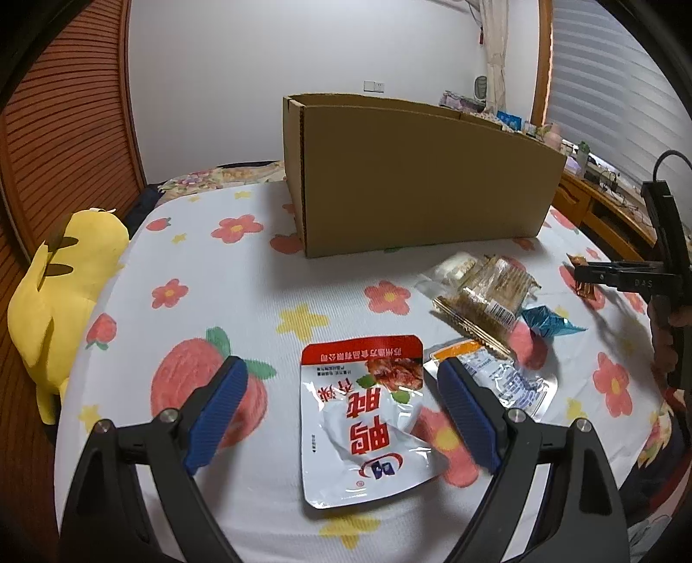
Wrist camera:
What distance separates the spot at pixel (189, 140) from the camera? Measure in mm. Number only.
1528
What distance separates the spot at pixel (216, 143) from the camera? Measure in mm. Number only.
1627
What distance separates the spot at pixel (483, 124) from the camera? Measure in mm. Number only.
321
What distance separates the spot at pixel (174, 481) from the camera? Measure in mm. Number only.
42
